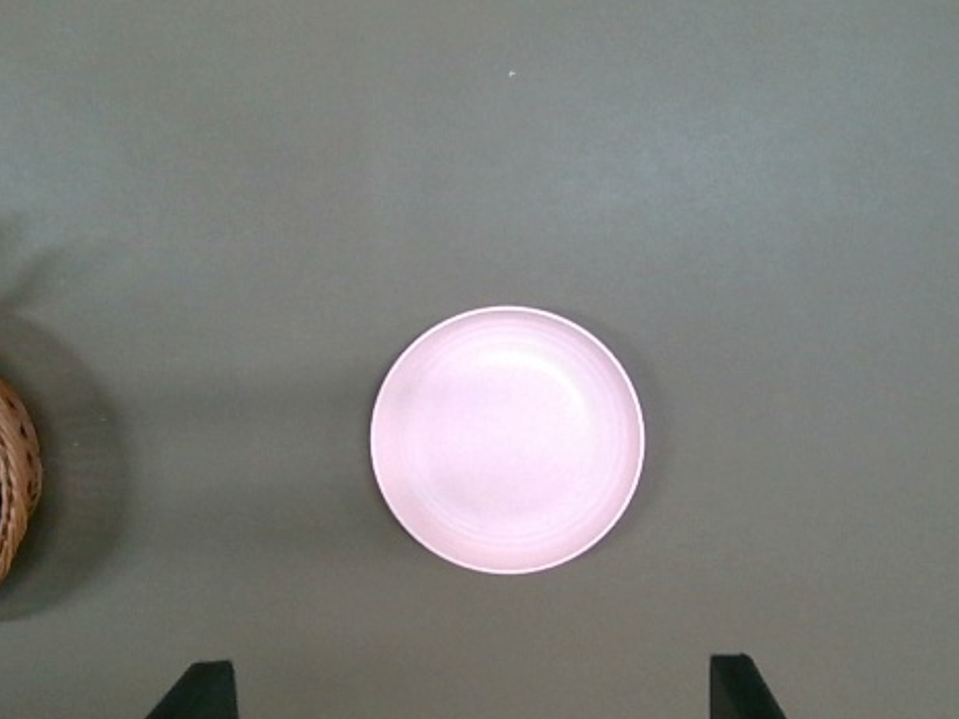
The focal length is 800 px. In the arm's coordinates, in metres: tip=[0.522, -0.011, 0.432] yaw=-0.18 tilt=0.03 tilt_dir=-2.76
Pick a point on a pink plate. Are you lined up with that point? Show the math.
Pink plate: at (506, 429)
Spot straight below the gripper: (523, 384)
Gap right in the picture ≈ -0.012 m
Gap up in the picture ≈ -0.033 m
Picture right, in the arm's axes = (cos(yaw), sin(yaw)) = (cos(-0.18), sin(-0.18)) = (0.984, -0.179)
Picture up, in the arm's axes = (-sin(yaw), cos(yaw)) = (0.179, 0.984)
Move = gap right × picture right + gap up × picture up = -0.012 × (0.984, -0.179) + (-0.033) × (0.179, 0.984) = (-0.018, -0.030) m
New position = tip + move = (0.522, -0.011) + (-0.018, -0.030) = (0.504, -0.041) m
Length of the move = √((-0.018)² + (-0.030)²) = 0.035 m
Lined up (within 0.02 m)? 0.035 ≥ 0.02, so no
